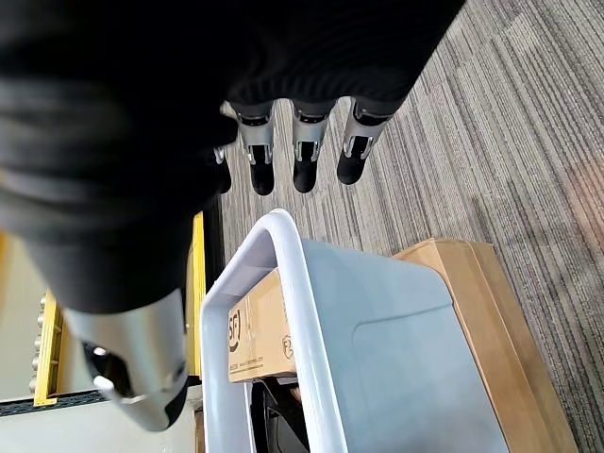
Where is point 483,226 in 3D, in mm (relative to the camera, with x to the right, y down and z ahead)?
(341, -25, 522)

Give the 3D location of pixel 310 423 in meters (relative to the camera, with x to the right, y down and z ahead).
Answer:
(0.018, 0.139, 0.228)

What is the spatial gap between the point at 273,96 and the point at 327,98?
0.047 ft

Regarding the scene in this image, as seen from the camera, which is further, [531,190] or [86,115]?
[531,190]

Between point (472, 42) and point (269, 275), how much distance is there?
565mm

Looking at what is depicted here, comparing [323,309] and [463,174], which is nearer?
[323,309]

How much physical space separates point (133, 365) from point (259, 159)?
4.84 inches

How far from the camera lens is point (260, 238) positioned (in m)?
0.332

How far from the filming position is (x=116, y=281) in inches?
2.30

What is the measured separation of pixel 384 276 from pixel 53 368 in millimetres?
1487

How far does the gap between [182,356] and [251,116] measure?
103 millimetres

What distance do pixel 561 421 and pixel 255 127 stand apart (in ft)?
1.857

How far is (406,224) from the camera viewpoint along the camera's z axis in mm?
651

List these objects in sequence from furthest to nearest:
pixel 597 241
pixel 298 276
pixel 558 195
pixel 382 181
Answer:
pixel 382 181 > pixel 558 195 > pixel 597 241 > pixel 298 276

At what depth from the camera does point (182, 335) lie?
7.5 cm

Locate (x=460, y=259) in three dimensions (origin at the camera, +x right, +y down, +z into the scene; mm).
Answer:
(254, 27, 442)

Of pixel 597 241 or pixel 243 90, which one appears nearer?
pixel 243 90

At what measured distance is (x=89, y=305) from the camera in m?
0.060

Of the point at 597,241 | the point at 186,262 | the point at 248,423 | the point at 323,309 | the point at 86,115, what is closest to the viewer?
the point at 86,115

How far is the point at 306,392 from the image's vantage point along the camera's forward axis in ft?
0.769

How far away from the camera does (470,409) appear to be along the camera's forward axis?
345 millimetres

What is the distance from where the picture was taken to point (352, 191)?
2.600ft

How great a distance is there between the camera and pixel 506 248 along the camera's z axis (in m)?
0.492
